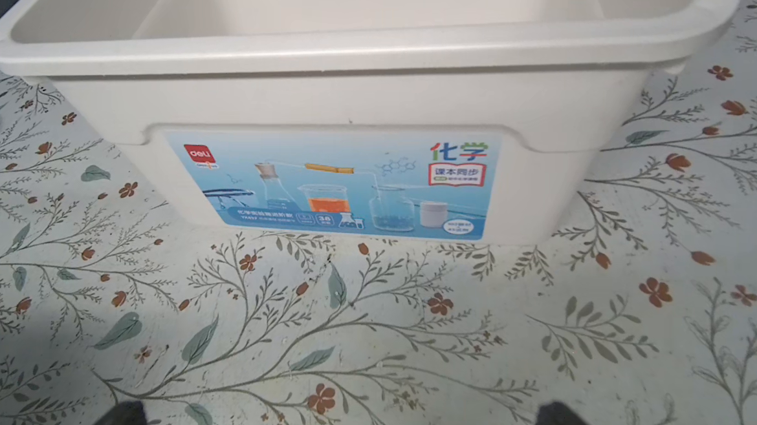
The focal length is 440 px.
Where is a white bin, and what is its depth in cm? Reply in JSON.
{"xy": [348, 96], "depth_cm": 19.4}
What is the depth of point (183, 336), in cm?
29.1
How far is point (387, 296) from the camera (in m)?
0.287
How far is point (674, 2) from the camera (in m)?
0.167
